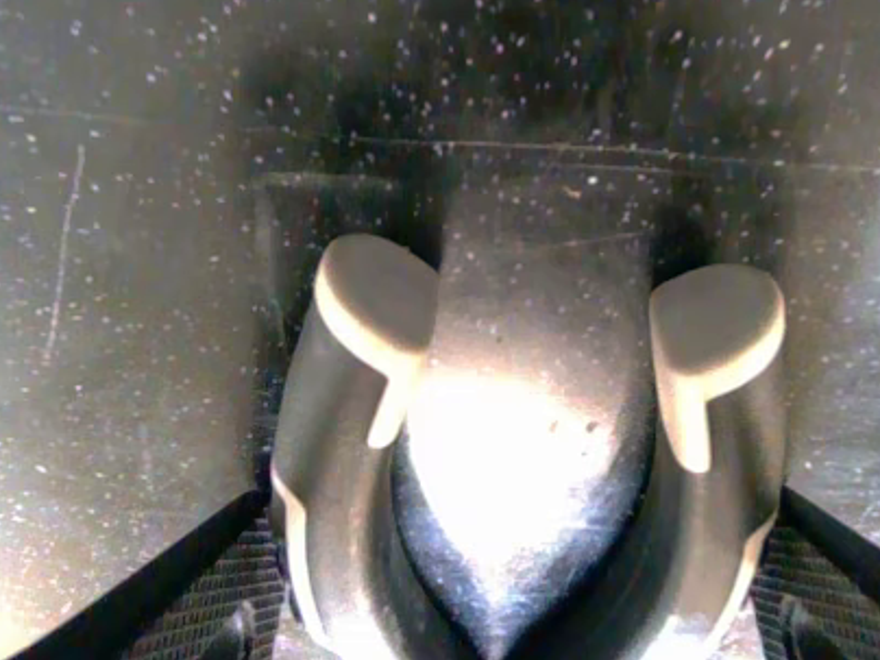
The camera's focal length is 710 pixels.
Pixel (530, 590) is 0.0 centimeters above the countertop.
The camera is 6.7 centimeters above the countertop.
